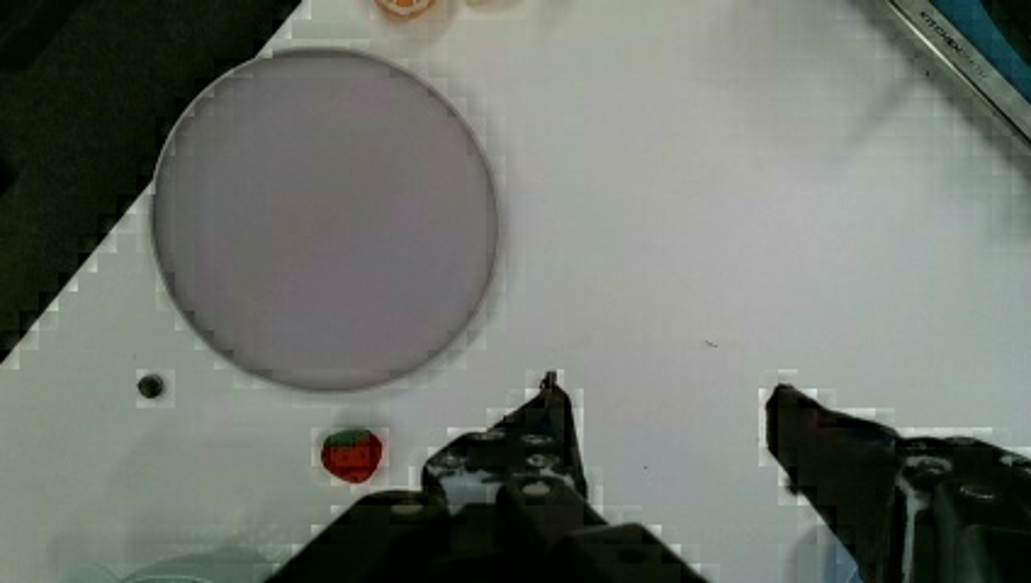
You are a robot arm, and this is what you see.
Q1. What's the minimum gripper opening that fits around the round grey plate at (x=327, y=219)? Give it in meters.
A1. 0.219 metres

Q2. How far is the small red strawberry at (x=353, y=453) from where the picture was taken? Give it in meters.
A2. 0.503 metres

